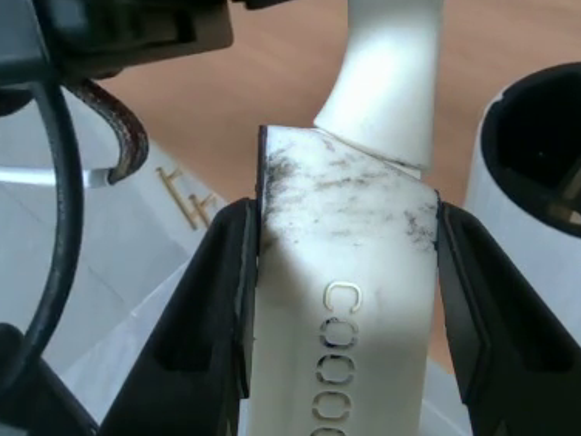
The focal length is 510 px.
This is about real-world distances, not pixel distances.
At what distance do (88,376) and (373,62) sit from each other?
139.2cm

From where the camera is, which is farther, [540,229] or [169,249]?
[169,249]

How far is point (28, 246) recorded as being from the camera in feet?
3.516

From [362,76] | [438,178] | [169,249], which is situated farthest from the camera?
[169,249]

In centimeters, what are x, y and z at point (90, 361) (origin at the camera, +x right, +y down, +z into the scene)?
(-53.5, 38.4, 136.1)

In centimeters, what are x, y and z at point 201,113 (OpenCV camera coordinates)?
(-11.9, -14.1, 69.3)

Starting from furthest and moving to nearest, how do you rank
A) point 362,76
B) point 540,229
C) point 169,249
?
point 169,249
point 540,229
point 362,76

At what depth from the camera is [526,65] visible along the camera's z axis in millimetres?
614

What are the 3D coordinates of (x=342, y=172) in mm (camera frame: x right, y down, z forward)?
(15, -13, 142)

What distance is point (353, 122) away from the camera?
0.498ft

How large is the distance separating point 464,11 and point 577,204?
1.745 feet

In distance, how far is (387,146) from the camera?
0.491ft

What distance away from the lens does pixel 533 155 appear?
0.328 m

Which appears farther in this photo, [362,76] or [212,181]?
[212,181]

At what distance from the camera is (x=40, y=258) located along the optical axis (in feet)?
3.622

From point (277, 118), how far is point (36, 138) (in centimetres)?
58.2

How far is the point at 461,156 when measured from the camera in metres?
0.531

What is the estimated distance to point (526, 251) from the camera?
264mm

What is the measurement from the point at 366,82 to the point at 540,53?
57.5cm

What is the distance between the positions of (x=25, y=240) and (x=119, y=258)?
10.08 inches

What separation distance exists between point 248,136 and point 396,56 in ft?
1.648

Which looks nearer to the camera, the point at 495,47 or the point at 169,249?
the point at 495,47

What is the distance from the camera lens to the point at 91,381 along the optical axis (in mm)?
1332
